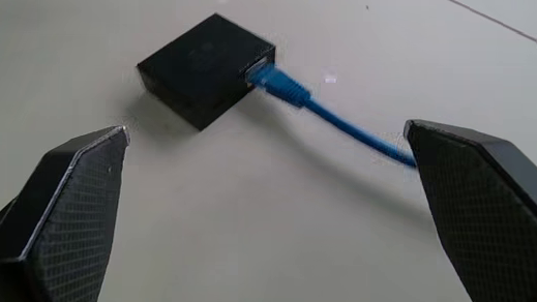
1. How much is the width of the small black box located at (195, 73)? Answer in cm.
6 cm
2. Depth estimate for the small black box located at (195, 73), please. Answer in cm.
20 cm
